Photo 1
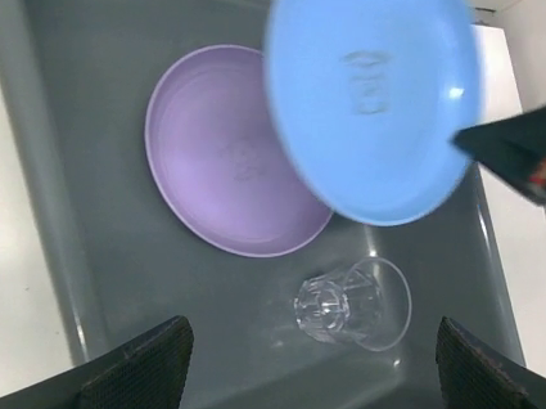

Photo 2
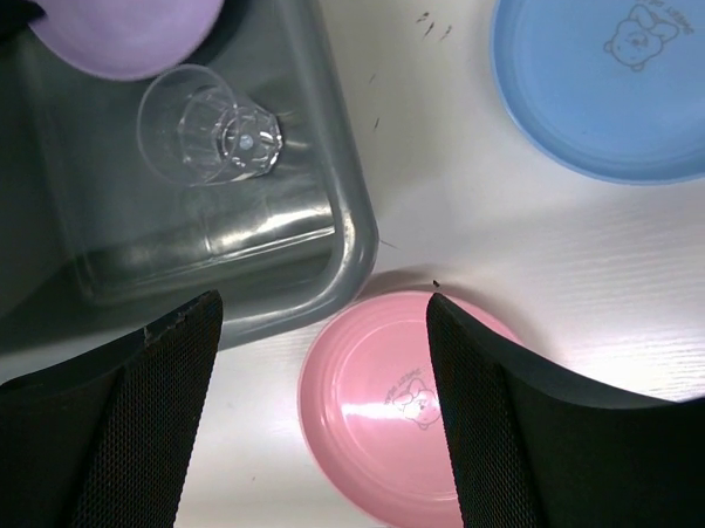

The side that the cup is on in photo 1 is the right.
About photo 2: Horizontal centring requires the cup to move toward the right.
